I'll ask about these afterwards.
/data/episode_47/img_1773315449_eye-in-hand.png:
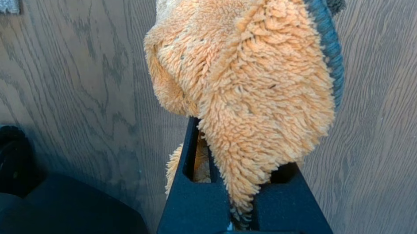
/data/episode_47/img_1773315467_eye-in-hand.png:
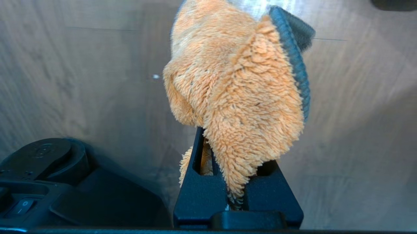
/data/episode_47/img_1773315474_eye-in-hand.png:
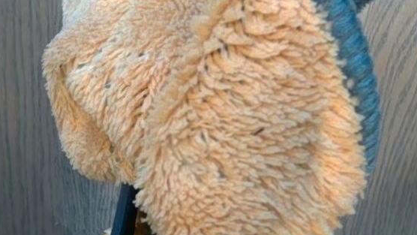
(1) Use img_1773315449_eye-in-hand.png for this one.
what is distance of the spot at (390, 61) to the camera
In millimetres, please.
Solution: The distance from the camera to the spot at (390, 61) is 414 mm.
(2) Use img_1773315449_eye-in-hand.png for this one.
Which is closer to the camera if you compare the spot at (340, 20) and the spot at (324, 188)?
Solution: Of the spot at (324, 188) and the spot at (340, 20), the one nearer the lens is the spot at (340, 20).
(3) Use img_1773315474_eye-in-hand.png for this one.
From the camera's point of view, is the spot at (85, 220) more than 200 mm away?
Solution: Yep
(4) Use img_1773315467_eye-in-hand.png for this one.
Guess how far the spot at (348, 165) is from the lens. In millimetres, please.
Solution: The spot at (348, 165) appears at a camera distance of 488 mm.
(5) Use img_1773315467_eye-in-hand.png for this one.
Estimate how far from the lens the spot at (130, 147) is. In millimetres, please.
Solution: The spot at (130, 147) lies at roughly 487 mm from the camera.
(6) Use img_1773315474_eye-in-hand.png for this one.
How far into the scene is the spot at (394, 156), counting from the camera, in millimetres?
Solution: The camera sees the spot at (394, 156) at a depth of 461 mm.
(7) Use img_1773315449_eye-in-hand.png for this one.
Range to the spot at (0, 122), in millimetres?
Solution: The spot at (0, 122) appears at a camera distance of 472 mm.
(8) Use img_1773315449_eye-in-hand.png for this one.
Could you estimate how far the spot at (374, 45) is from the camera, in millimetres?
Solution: Judging by eye, the spot at (374, 45) is 403 mm from the camera.
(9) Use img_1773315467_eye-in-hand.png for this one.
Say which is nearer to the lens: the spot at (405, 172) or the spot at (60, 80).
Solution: Of the spot at (405, 172) and the spot at (60, 80), the camera is closer to the spot at (60, 80).
